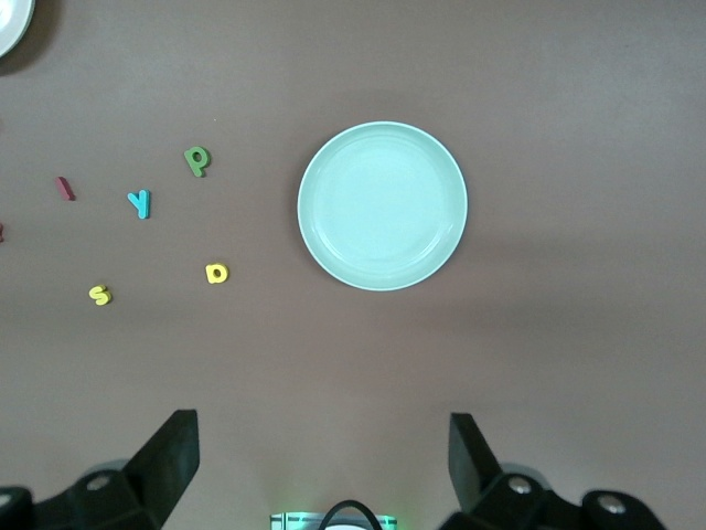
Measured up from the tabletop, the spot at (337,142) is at 2 centimeters.
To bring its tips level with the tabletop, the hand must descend 38 centimeters.
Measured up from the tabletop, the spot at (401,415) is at 0 centimeters.
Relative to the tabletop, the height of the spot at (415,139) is 2 centimeters.
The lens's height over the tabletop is 52 centimeters.
